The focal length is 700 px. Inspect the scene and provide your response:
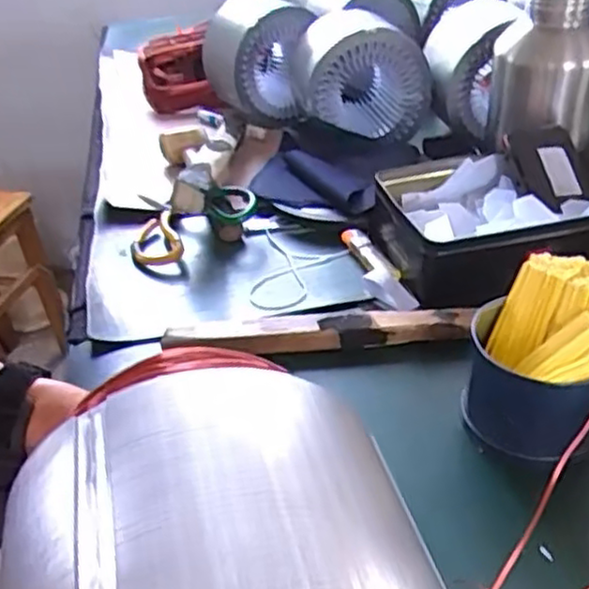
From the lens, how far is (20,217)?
1.653 meters

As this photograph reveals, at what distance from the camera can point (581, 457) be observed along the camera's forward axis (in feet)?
1.550

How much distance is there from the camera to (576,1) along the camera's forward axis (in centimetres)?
70.7

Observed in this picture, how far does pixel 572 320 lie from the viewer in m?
0.461

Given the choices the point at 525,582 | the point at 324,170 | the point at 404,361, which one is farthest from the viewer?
the point at 324,170

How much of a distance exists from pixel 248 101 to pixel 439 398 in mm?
590

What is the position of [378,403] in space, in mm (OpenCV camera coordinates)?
(67, 87, 554)

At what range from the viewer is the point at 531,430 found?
45.3 cm

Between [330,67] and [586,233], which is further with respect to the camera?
[330,67]

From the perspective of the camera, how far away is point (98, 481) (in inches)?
10.62

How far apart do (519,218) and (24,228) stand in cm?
133.7

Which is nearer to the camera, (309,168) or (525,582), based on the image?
(525,582)

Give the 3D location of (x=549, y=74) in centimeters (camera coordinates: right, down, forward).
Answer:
(26.3, -22.6, 73.3)

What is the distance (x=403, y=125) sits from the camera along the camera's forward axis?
0.884m

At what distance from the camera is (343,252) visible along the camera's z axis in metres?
0.705

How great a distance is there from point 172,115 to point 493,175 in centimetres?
55.9

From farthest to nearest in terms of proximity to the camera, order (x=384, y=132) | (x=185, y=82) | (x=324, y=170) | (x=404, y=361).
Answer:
(x=185, y=82) → (x=384, y=132) → (x=324, y=170) → (x=404, y=361)

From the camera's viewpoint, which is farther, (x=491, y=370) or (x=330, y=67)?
(x=330, y=67)

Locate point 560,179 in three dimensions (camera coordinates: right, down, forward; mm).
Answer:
(257, -111, 681)

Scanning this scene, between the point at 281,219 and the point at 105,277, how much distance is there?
194 millimetres

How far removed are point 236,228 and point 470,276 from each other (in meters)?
0.241

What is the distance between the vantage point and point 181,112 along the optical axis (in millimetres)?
1071

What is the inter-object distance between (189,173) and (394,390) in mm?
314
